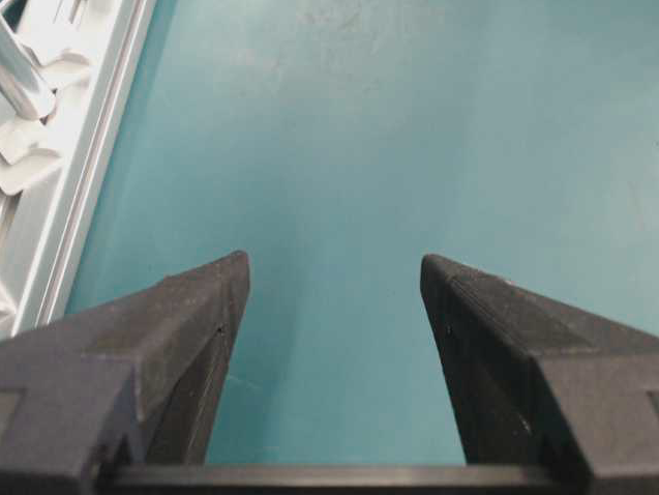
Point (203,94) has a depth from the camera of 23.4 cm.
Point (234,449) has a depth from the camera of 20.0 cm.
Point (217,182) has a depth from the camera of 22.4 cm.
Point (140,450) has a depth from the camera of 9.4 cm.
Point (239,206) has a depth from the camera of 22.3 cm.
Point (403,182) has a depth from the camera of 22.8 cm.
